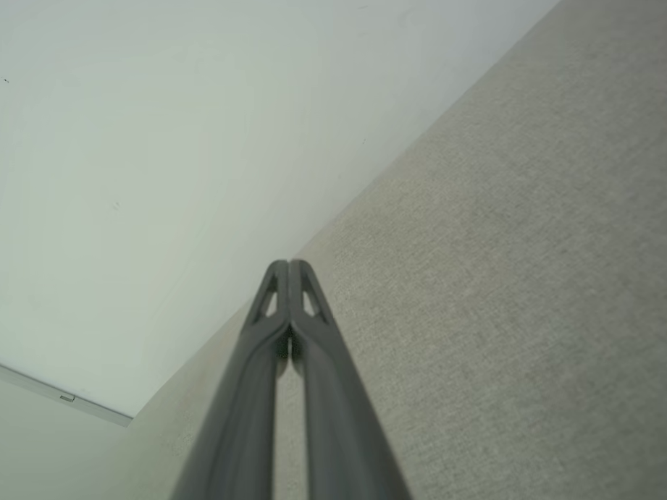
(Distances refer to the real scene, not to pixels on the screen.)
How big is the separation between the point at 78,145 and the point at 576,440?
0.725 metres

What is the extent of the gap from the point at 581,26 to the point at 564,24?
0.087 ft

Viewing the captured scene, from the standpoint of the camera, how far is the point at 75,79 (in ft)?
1.661

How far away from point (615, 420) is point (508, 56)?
14.12 inches

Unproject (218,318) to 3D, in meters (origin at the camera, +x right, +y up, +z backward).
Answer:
(-0.265, -0.158, -0.788)

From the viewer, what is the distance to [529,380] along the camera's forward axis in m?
0.176

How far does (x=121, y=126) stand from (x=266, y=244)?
329mm

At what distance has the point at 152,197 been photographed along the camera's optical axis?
2.035ft

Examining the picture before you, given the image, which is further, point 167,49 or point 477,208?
point 167,49

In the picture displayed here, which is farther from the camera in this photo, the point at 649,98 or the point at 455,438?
the point at 649,98

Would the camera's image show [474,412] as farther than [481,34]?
No

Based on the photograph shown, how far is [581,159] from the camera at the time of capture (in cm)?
23.0

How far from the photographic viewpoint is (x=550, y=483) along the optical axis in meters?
0.149

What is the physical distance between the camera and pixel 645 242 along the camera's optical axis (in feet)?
0.581

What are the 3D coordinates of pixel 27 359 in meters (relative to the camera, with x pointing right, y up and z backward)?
(-0.808, -0.291, -0.821)

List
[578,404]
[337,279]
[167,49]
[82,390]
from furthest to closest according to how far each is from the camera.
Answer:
[82,390] → [167,49] → [337,279] → [578,404]

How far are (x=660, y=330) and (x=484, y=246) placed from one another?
0.331ft

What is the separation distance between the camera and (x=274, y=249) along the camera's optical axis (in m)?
0.698

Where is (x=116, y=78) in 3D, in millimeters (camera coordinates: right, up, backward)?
(-341, 273, -514)

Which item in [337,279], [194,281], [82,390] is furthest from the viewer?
[82,390]

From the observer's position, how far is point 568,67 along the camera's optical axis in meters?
0.294

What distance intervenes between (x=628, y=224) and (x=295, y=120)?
19.09 inches

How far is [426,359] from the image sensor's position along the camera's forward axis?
22.0cm
